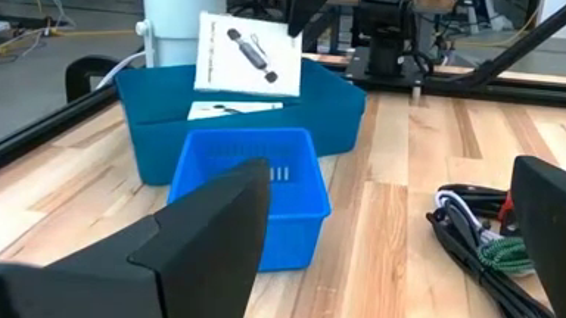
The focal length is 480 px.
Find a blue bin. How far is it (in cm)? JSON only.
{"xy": [158, 90], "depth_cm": 59.9}
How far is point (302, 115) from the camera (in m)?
0.509
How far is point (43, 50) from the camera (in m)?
3.745
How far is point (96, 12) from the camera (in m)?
4.574
